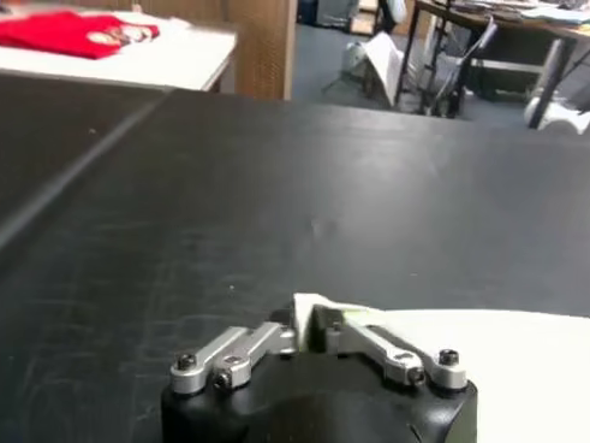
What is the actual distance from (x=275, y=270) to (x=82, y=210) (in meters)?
0.157

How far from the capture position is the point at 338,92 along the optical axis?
3.250 metres

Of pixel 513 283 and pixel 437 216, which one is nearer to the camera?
pixel 513 283

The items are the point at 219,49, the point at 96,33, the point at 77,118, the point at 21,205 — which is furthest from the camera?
the point at 219,49

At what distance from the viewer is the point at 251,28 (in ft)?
3.295

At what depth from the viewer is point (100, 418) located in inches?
6.75

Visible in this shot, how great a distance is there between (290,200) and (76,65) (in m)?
0.461

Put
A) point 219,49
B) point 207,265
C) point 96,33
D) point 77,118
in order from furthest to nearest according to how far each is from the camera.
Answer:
point 219,49, point 96,33, point 77,118, point 207,265

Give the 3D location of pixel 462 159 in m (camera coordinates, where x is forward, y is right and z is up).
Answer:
(0.430, 0.181, 0.067)

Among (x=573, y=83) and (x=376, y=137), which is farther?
(x=573, y=83)

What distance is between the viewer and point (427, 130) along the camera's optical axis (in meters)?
0.488

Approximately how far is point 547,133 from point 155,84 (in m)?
0.533

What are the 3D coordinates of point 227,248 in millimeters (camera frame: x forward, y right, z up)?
(274, -47, -19)

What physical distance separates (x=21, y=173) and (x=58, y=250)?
0.120 meters

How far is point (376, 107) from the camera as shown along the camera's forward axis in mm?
2972

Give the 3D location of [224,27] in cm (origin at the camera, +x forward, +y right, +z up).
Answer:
(96.3, -17.4, 47.5)

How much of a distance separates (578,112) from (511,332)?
9.439ft

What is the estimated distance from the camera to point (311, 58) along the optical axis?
4088 mm

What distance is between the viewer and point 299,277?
25.8cm

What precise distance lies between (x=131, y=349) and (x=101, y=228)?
113mm

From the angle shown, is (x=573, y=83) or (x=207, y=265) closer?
(x=207, y=265)

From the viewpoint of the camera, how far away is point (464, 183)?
1.270 feet

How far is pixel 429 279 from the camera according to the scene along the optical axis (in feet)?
0.886
